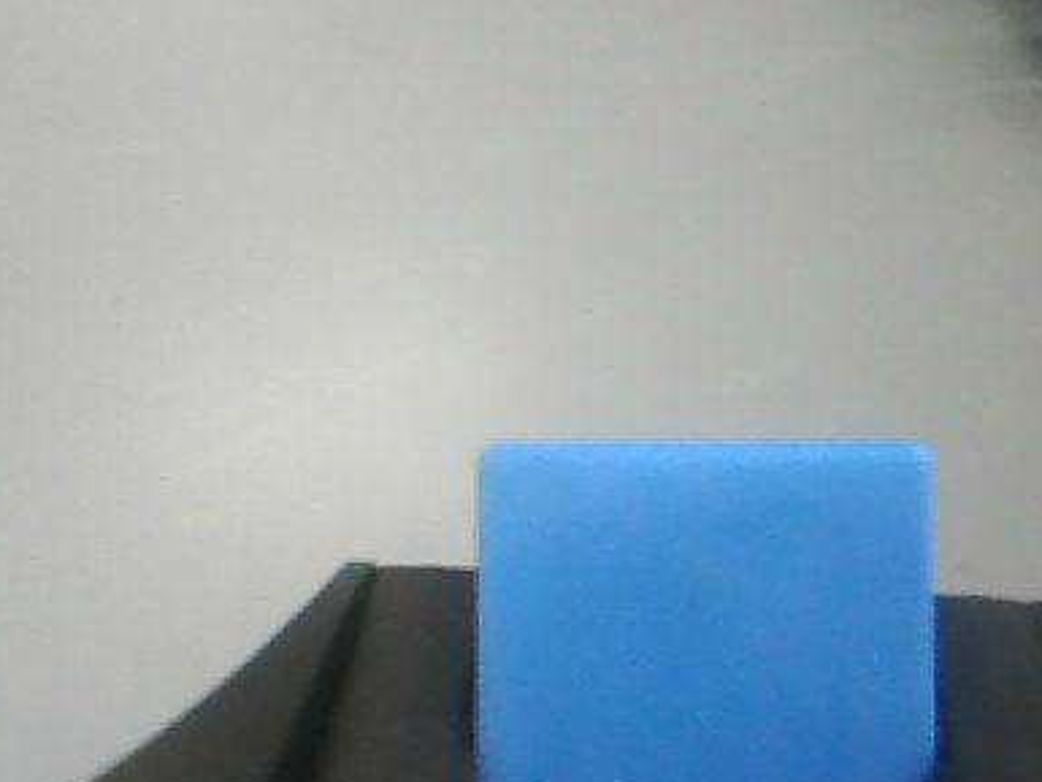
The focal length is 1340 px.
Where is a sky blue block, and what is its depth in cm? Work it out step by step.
Position in the image: (710, 612)
Edge pixels: (480, 679), (932, 679)
Apparent size = 932 - 480 = 452 px
Actual size ≈ 3.5 cm
Distance from the camera = focal length × actual size / apparent size = 1340 × 3.5 / 452 = 10.4 cm
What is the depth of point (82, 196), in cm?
133.1
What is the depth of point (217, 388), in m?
1.267
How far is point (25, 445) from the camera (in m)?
1.213
